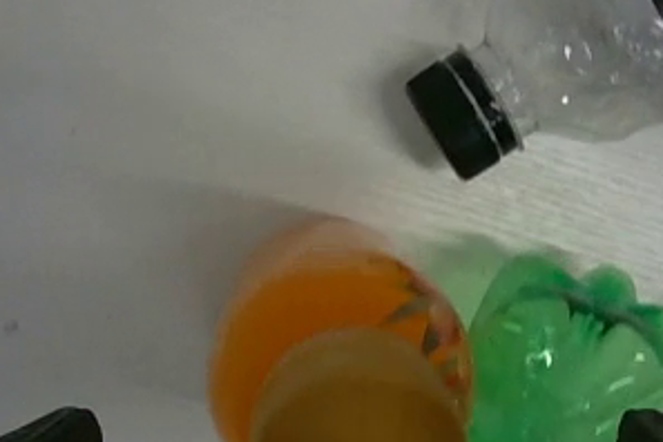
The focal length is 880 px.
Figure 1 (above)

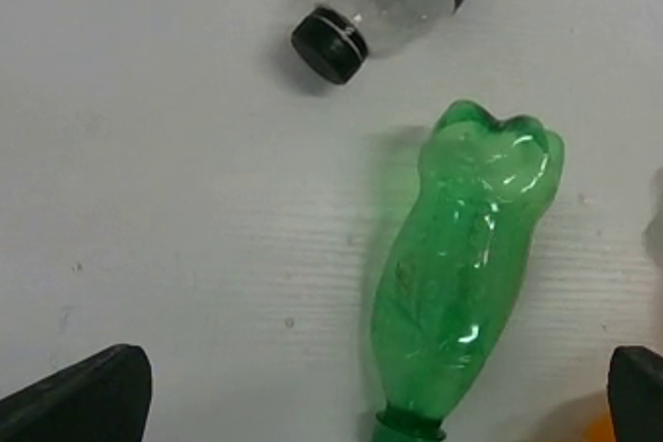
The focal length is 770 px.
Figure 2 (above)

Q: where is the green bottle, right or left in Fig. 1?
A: Right.
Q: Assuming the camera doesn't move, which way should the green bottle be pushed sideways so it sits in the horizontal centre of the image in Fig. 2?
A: Left.
